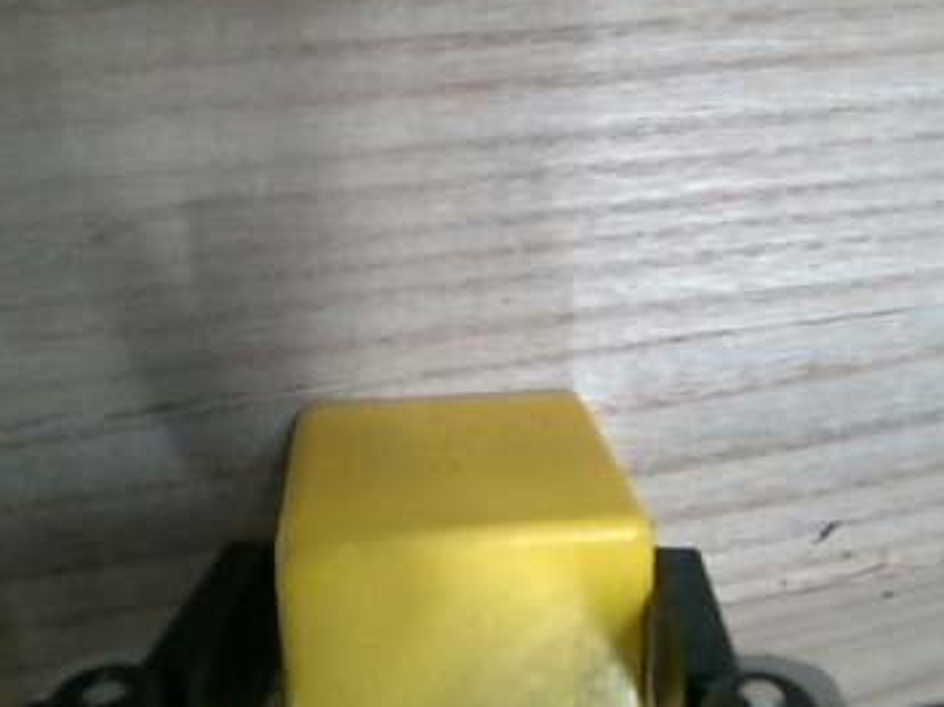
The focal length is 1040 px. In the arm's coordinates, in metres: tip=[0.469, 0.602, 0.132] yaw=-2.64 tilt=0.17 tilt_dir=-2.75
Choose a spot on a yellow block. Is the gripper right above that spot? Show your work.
Yellow block: at (462, 542)
Spot straight below the gripper: (469, 601)
Offset right in the image ≈ -0.003 m
Offset up in the image ≈ 0.022 m
Image right, in the arm's axes = (cos(yaw), sin(yaw)) = (cos(-2.64), sin(-2.64)) = (-0.877, -0.481)
Image up, in the arm's axes = (-sin(yaw), cos(yaw)) = (0.481, -0.877)
Move = offset right · image right + offset up · image up = -0.003 · (-0.877, -0.481) + 0.022 · (0.481, -0.877) = (0.013, -0.018) m
Target = tip + move = (0.469, 0.602) + (0.013, -0.018) = (0.482, 0.584) m
Distance to move = √(0.013² + (-0.018)²) = 0.022 m
Lined up (within 0.02 m)? 0.022 ≥ 0.02, so no
